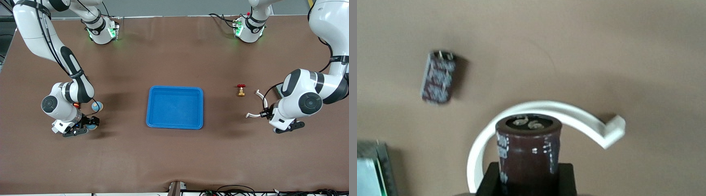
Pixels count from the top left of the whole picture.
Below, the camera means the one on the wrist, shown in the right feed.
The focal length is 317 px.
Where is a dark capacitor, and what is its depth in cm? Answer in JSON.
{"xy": [528, 188], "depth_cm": 13.1}
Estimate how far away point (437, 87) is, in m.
0.295
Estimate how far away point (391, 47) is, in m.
0.321
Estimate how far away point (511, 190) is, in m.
0.134
